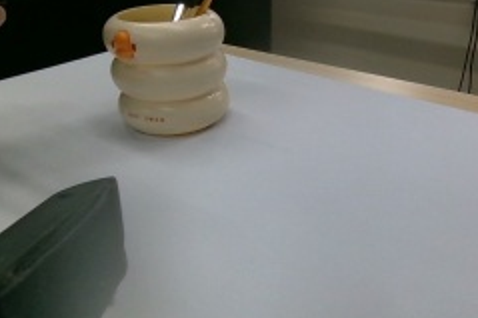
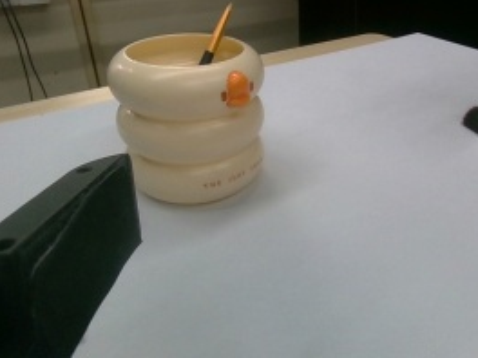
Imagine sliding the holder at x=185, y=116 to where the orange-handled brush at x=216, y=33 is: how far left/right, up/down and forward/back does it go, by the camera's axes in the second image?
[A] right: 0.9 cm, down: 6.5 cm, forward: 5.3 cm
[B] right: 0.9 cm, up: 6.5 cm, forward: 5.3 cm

[B] right: 0.9 cm, up: 6.5 cm, forward: 5.3 cm

